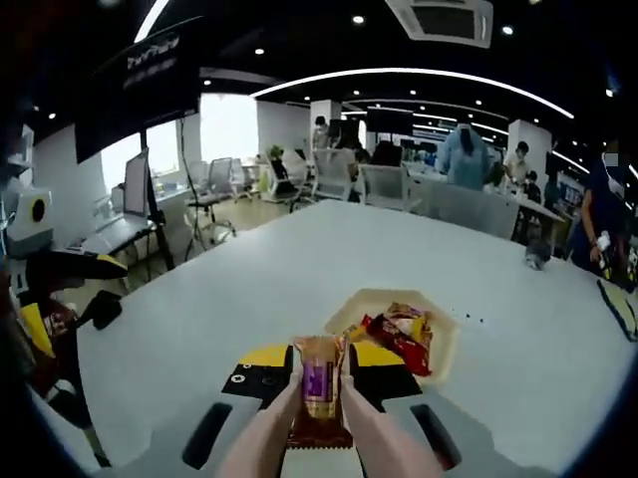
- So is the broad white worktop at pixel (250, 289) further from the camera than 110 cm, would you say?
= nope
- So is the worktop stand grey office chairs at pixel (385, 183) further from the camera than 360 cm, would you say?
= nope
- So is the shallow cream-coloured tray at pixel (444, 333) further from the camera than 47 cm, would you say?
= nope
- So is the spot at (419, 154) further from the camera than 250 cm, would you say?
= yep
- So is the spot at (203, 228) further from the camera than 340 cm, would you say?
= nope
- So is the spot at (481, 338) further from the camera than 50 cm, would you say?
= nope
